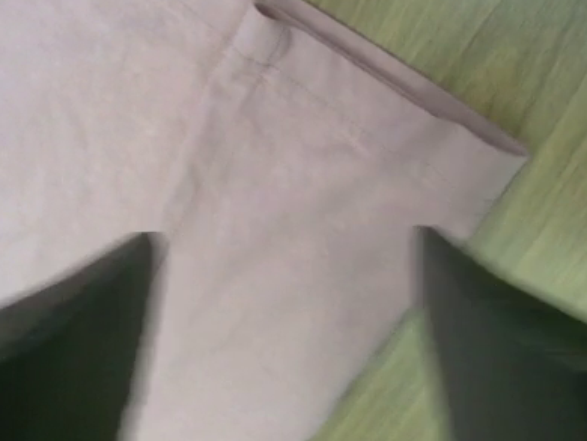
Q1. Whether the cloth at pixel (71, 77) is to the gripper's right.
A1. No.

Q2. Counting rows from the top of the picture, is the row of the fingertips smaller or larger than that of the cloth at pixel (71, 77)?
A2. The row number is larger for the fingertips.

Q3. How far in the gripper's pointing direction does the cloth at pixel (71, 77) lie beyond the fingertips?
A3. 5.2 inches in the pointing direction.

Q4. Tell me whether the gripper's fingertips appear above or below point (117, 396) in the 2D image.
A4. The gripper's fingertips appear above point (117, 396) in the 2D image.

